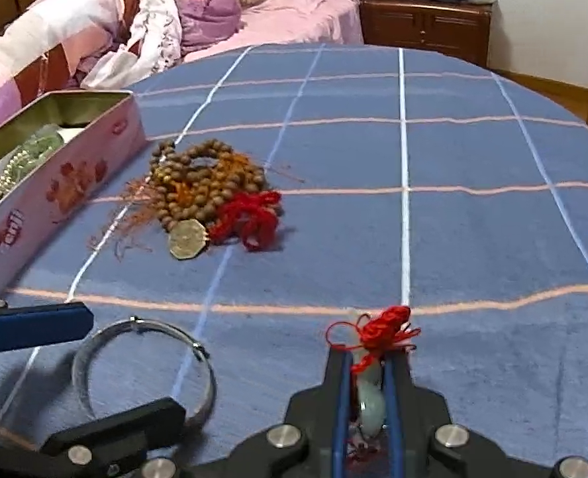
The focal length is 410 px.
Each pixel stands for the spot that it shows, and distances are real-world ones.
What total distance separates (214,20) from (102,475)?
1283mm

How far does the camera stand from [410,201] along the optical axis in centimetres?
22.0

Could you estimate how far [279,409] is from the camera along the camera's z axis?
14.2cm

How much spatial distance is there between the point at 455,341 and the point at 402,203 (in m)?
0.095

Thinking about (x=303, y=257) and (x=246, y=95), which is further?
(x=246, y=95)

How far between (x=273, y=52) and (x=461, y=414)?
1.427 feet

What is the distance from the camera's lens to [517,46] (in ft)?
5.200

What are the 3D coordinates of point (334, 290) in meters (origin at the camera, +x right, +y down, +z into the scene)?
(0.018, 0.023, 0.183)

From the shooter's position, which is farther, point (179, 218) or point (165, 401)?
point (179, 218)

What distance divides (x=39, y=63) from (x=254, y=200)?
0.958m

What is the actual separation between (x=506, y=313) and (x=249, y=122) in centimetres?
24.9

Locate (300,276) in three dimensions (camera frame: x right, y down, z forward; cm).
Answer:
(0.3, 1.8, 19.3)

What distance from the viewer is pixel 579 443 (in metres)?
0.098

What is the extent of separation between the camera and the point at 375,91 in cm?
33.4

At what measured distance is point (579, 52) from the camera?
4.742 ft

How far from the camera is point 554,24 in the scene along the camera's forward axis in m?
1.424

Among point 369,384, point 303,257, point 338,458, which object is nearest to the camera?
point 338,458

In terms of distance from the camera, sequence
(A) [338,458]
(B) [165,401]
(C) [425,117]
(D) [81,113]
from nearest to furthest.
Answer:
(A) [338,458] < (B) [165,401] < (C) [425,117] < (D) [81,113]

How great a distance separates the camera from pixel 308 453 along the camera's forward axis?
71mm

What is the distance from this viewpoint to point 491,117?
277 mm

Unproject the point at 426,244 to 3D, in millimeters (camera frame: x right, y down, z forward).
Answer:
(66, 2, 194)
